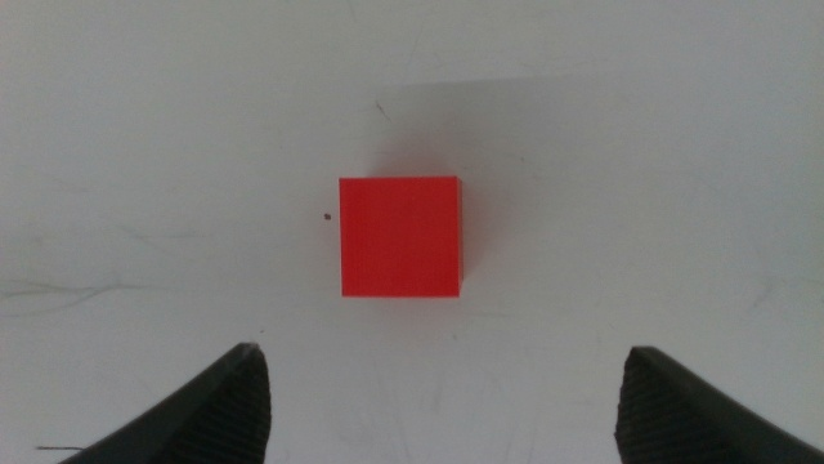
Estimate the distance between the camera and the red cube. The distance between the lens and the red cube is 24.3 cm.
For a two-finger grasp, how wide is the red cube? The span of the red cube from edge to edge is 5.1 cm.
